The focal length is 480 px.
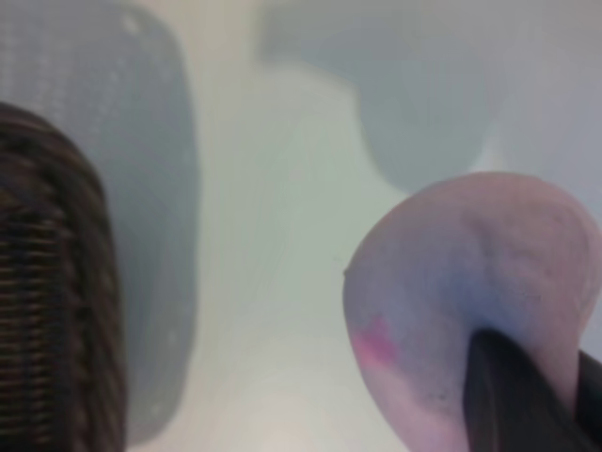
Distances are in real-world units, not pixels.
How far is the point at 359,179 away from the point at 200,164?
9.0 centimetres

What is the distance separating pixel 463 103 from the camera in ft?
0.878

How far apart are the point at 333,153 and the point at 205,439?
6.83 inches

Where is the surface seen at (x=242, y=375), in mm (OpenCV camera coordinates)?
(-34, 88, 267)

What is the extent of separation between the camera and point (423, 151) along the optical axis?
26.6 centimetres

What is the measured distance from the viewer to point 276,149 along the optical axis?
0.266 meters

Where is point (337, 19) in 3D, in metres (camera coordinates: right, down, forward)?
(0.019, -0.111, 0.275)

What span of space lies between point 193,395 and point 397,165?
0.172m

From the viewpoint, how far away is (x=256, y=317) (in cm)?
26.5

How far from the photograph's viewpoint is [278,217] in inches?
10.41

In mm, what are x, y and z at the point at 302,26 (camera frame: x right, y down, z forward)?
(-1, -107, 275)

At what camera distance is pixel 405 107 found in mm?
267

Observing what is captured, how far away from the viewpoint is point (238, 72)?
0.273 m

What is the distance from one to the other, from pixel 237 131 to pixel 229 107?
0.014m

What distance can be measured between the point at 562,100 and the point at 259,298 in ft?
0.651

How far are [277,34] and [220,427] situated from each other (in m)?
0.223

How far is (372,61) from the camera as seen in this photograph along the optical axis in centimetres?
26.9

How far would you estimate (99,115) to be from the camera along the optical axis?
28.1 centimetres
